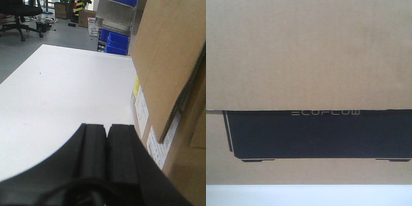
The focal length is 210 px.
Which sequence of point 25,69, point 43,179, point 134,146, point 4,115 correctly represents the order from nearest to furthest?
point 43,179
point 134,146
point 4,115
point 25,69

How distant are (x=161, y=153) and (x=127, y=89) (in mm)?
323

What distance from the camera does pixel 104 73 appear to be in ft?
2.012

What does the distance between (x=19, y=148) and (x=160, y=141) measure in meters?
0.209

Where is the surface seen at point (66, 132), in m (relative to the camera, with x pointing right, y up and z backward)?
(-0.062, -0.049, -0.358)

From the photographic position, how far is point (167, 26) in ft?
0.817

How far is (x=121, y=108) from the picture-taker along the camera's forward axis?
1.489 feet

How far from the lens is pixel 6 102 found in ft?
1.355

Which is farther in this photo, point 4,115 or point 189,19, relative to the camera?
point 4,115

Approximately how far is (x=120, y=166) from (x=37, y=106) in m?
0.366

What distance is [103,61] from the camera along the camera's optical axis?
0.697 meters

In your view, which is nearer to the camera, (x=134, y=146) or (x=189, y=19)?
(x=134, y=146)

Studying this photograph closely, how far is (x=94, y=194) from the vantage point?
67mm

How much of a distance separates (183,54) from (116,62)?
51.9cm

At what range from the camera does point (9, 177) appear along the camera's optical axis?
10.70 inches

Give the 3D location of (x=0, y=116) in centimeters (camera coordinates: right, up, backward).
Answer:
(-18.0, -2.3, -37.5)

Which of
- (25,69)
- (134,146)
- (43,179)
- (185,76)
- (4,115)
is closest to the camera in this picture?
(43,179)

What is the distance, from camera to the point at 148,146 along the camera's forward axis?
281mm

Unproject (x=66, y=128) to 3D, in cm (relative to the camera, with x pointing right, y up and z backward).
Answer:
(-6.3, -4.4, -36.8)

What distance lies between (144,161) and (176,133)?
0.414ft

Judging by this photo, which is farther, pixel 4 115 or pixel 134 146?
pixel 4 115

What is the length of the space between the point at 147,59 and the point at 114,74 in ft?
1.030

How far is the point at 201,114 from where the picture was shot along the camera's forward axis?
0.173m
